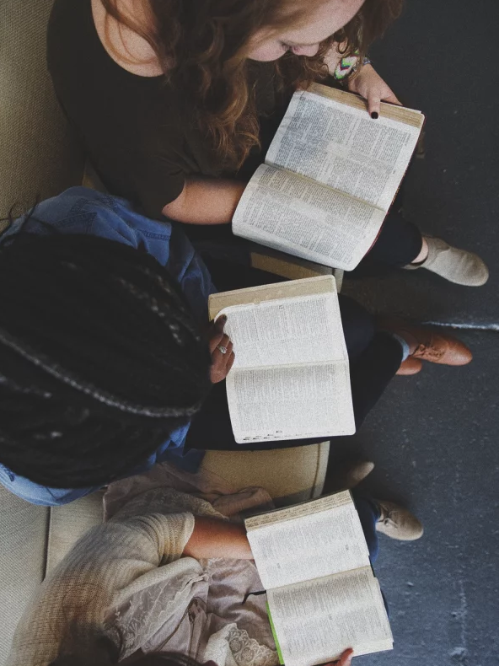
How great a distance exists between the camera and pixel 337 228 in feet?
3.12

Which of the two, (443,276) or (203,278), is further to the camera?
(443,276)

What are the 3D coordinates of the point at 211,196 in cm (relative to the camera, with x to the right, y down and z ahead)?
(-7, -24, 94)

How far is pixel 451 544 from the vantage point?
128 cm

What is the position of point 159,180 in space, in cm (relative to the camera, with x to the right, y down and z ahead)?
(-13, -23, 81)

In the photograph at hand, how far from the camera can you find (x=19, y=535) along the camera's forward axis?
0.94 m

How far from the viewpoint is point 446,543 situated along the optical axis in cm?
128

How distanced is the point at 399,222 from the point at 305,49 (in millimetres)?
485

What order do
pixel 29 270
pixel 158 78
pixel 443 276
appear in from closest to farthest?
pixel 29 270 < pixel 158 78 < pixel 443 276

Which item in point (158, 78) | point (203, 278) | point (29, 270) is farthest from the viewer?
point (203, 278)

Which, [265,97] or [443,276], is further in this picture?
[443,276]

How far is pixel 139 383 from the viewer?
57cm

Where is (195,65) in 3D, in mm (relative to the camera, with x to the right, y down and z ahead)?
(-66, -323, 655)

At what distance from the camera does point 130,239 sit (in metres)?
0.79

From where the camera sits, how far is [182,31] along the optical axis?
616mm

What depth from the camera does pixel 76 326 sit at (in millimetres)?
560

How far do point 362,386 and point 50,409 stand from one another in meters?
0.70

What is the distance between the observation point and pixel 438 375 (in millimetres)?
1298

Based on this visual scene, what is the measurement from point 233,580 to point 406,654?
506 mm

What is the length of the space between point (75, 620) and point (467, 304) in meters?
1.05

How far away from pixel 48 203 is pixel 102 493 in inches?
24.7

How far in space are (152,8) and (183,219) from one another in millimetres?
386

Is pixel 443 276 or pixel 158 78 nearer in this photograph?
pixel 158 78
